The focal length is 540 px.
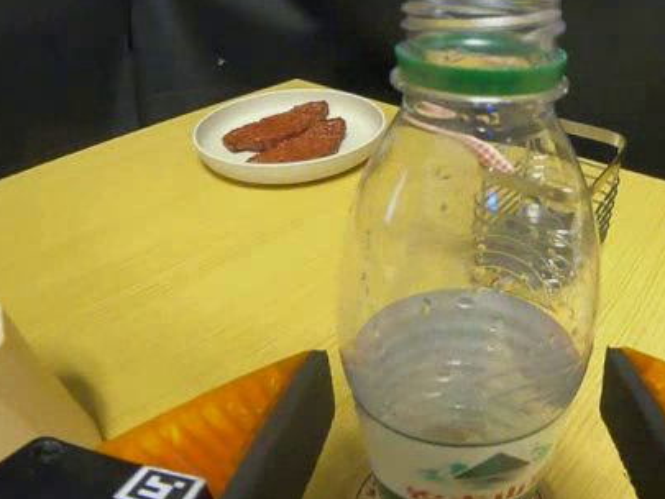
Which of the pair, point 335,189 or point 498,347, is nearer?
point 498,347

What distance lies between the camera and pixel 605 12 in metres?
0.396

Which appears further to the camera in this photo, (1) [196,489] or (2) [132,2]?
(2) [132,2]

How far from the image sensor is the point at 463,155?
9.3 centimetres

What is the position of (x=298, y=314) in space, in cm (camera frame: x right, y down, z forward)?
(-2.2, 4.6, 33.2)

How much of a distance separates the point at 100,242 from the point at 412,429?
1.219 ft

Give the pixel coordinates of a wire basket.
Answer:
(595, 166)

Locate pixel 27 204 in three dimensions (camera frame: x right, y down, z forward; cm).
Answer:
(-31.1, -3.2, 47.7)

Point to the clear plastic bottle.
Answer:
(470, 276)

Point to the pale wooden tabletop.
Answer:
[135,258]

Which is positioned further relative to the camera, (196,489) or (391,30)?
(391,30)

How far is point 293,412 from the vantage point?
0.124 metres

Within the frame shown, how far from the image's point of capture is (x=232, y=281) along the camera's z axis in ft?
1.205

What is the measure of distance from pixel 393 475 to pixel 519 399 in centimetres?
5.1

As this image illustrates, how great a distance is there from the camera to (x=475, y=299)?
0.329 feet

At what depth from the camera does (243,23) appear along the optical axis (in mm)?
793

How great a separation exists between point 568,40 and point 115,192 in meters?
0.469

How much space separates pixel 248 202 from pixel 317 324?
6.98 inches

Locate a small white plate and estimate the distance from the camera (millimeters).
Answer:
(289, 135), 528 millimeters

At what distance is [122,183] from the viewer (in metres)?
0.504

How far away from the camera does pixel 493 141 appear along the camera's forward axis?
9.1 cm
